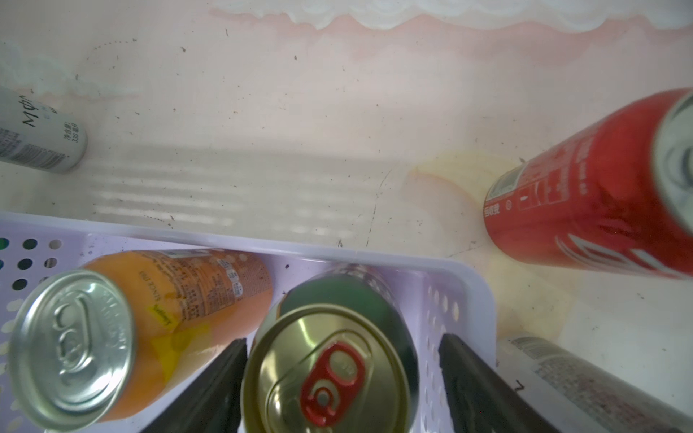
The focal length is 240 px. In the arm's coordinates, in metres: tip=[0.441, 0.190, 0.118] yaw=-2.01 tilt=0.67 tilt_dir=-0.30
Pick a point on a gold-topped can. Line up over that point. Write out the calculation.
Gold-topped can: at (330, 376)
Where the gripper would land: (344, 350)
Gap right in the image ~ -0.002 m
Gap up in the image ~ -0.002 m
Image right, in the arm's axes = (cos(yaw), sin(yaw)) = (cos(-2.01), sin(-2.01)) = (-0.425, -0.905)
Image up, in the arm's axes = (-sin(yaw), cos(yaw)) = (0.905, -0.425)
Move = gap right * image right + gap up * image up = -0.002 * (-0.425, -0.905) + (-0.002) * (0.905, -0.425) = (-0.001, 0.003) m
New position = tip + move = (0.441, 0.190) + (-0.001, 0.003) = (0.440, 0.193) m
Length of the move = sqrt((-0.001)**2 + 0.003**2) = 0.003 m
Lined up to begin with (within 0.02 m)? 0.003 < 0.02, so yes
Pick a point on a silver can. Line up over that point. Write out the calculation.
Silver can: at (73, 332)
Where the gripper would land: (344, 350)
Gap right in the image ~ -0.102 m
Gap up in the image ~ 0.006 m
Image right, in the arm's axes = (cos(yaw), sin(yaw)) = (cos(-2.01), sin(-2.01)) = (-0.425, -0.905)
Image up, in the arm's axes = (-sin(yaw), cos(yaw)) = (0.905, -0.425)
Move = gap right * image right + gap up * image up = -0.102 * (-0.425, -0.905) + 0.006 * (0.905, -0.425) = (0.049, 0.090) m
New position = tip + move = (0.441, 0.190) + (0.049, 0.090) = (0.490, 0.280) m
Length of the move = sqrt(0.049**2 + 0.090**2) = 0.102 m
Lined up to begin with (within 0.02 m)? 0.102 >= 0.02, so no
